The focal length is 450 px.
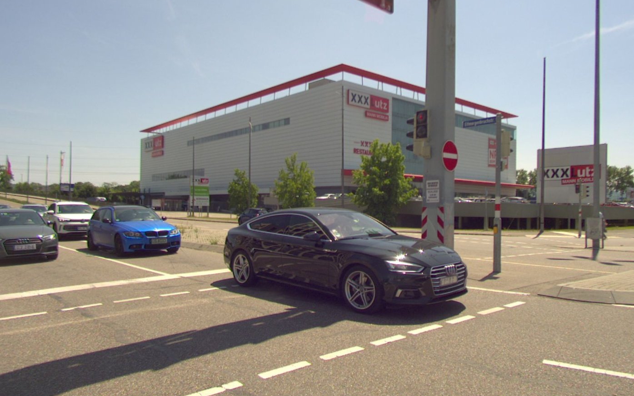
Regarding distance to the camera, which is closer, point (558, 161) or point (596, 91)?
point (596, 91)

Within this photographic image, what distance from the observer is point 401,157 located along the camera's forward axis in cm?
3982

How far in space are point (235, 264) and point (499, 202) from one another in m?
5.94

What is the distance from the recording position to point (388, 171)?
40944mm

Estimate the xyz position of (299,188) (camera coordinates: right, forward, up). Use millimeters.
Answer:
(-1880, 49528, 1057)

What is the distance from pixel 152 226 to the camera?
1372 centimetres

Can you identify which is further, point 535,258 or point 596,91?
point 596,91

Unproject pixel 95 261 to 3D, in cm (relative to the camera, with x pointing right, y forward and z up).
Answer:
(-589, 1213, -165)

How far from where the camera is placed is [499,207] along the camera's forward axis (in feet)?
33.0

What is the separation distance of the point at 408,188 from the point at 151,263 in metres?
30.6

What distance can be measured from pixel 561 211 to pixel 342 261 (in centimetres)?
4246

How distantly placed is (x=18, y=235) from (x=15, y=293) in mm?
5036

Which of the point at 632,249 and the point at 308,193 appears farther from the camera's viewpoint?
the point at 308,193

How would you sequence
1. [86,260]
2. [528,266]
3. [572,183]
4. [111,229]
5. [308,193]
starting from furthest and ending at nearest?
[308,193] > [572,183] > [111,229] > [86,260] > [528,266]

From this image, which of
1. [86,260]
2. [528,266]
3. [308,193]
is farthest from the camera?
[308,193]

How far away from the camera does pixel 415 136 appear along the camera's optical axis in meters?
9.27

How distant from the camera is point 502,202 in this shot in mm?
10039

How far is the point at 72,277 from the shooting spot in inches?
368

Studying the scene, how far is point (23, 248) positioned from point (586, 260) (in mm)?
15958

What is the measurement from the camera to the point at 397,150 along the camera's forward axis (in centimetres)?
4064

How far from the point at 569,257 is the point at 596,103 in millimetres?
8757

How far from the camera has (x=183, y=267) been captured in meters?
10.6

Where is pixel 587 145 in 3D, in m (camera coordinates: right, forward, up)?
(19.93, 33.25, 3.77)
